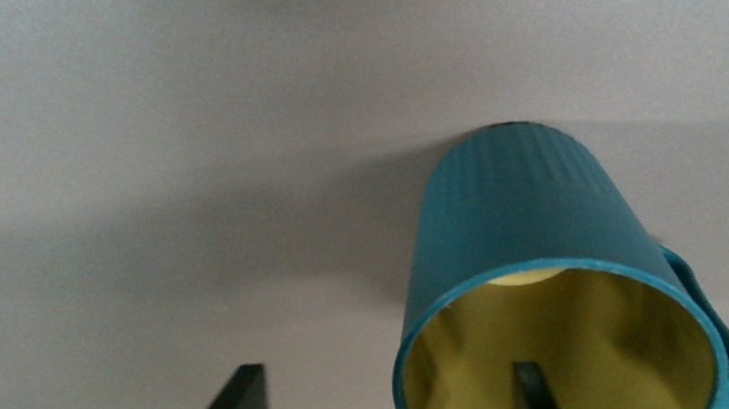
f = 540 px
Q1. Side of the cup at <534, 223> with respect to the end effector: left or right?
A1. right

